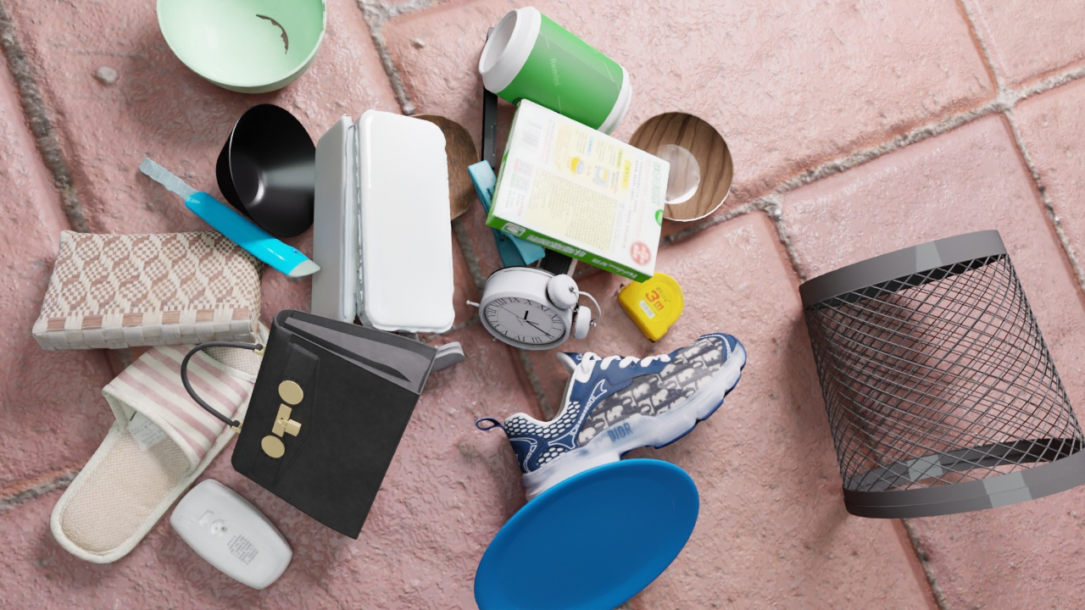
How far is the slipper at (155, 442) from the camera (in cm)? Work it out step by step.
Edges: (240, 350), (65, 550)
Actual size parallel to the image plane ~ 24.3 cm
Apparent size = sqrt((240 - 65)**2 + (550 - 350)**2) = 266 px
Focal length ~ 780 px
Distance from the camera = focal length * actual size / apparent size = 780 * 24.3 / 266 = 71.3 cm
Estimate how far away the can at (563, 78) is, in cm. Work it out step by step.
Edges: (488, 36), (625, 114)
Actual size parallel to the image plane ~ 15.7 cm
Apparent size = sqrt((625 - 488)**2 + (114 - 36)**2) = 158 px
Distance from the camera = focal length * actual size / apparent size = 780 * 15.7 / 158 = 77.5 cm
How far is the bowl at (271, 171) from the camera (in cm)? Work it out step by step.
Edges: (272, 104), (272, 235)
Actual size parallel to the image plane ~ 12.5 cm
Apparent size = 235 - 104 = 131 px
Distance from the camera = focal length * actual size / apparent size = 780 * 12.5 / 131 = 74.4 cm
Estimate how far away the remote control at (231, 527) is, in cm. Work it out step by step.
Edges: (184, 496), (282, 575)
Actual size parallel to the image plane ~ 11.6 cm
Apparent size = sqrt((282 - 184)**2 + (575 - 496)**2) = 126 px
Distance from the camera = focal length * actual size / apparent size = 780 * 11.6 / 126 = 71.8 cm
